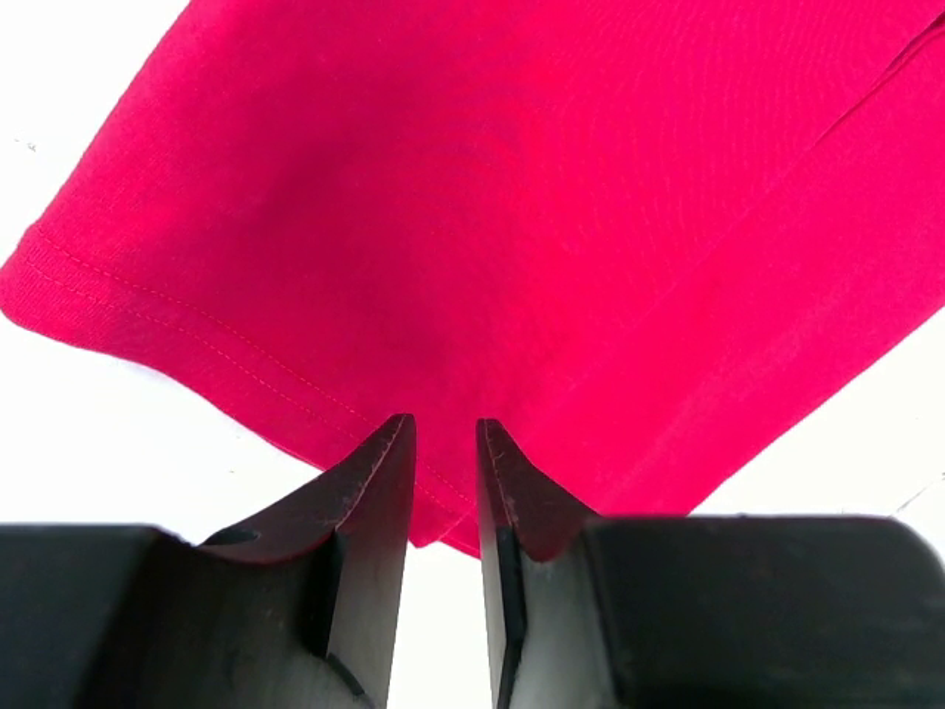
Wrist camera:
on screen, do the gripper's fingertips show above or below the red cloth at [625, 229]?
below
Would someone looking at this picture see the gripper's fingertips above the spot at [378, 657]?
yes
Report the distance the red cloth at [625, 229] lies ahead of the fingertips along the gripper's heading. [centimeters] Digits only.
5.4
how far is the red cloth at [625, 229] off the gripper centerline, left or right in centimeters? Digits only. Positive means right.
5.1
